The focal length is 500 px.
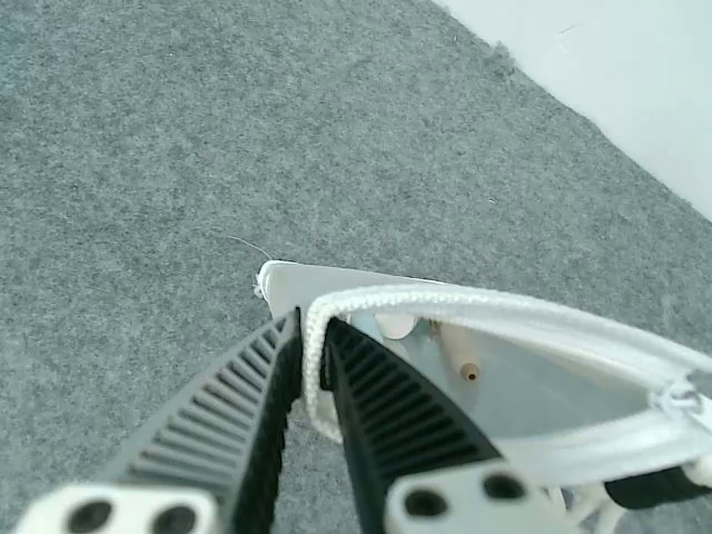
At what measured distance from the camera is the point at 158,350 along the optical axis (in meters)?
0.29

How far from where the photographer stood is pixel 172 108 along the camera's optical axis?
363mm

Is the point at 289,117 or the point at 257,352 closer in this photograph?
the point at 257,352

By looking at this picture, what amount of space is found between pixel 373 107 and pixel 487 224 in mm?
137

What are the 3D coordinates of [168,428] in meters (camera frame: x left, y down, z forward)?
(0.034, 0.028, 0.092)

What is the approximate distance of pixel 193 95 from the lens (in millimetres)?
373

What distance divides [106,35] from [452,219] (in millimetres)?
294

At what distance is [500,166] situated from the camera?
1.412ft

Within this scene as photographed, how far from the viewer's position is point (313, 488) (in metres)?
0.27

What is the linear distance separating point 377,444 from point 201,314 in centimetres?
23.5

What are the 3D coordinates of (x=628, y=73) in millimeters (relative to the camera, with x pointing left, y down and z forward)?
(-235, -172, 434)

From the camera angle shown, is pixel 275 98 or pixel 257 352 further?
pixel 275 98

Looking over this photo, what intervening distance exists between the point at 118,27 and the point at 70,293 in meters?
0.22

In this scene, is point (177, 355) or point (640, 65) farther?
point (640, 65)

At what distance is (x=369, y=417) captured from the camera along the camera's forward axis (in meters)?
0.10

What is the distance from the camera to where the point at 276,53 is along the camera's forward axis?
41.6cm

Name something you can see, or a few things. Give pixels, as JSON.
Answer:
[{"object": "thin tan stick", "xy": [458, 354]}, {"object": "pouch", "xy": [535, 384]}]

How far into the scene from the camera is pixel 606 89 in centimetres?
45.8
